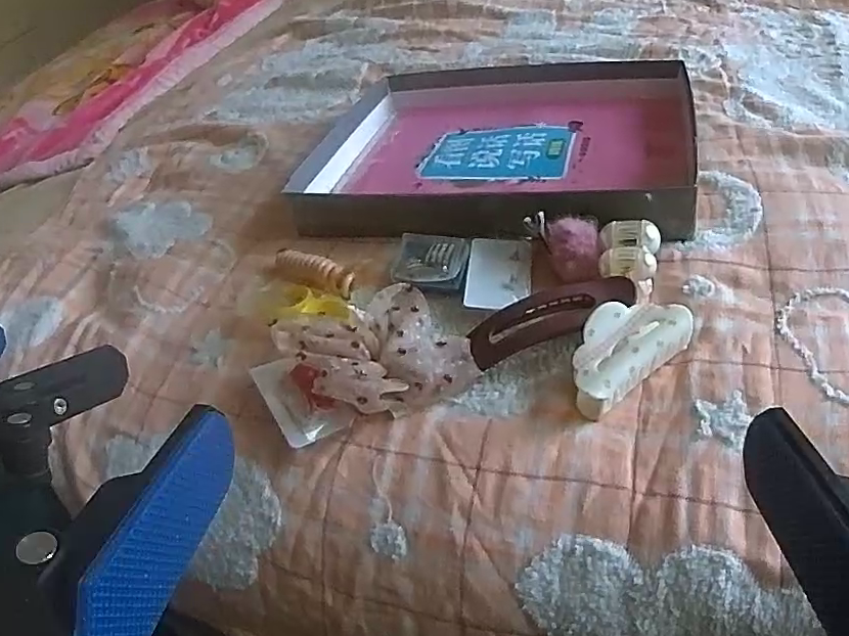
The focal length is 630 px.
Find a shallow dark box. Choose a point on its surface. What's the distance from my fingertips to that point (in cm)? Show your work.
Where the fingertips would meet: at (496, 412), depth ≈ 12.9 cm
Shallow dark box: at (543, 92), depth ≈ 59.4 cm
Ahead = object depth − fingertip depth = 59.4 − 12.9 = 46.5 cm
Right of the fingertips ≈ 5.0 cm
Down from the fingertips ≈ -17.8 cm
Distance = √(ahead² + right² + down²) = √(46.5² + 5.0² + (-17.8)²) = 50.0 cm
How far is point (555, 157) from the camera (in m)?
0.50
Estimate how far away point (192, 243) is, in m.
0.49
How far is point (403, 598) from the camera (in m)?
0.27
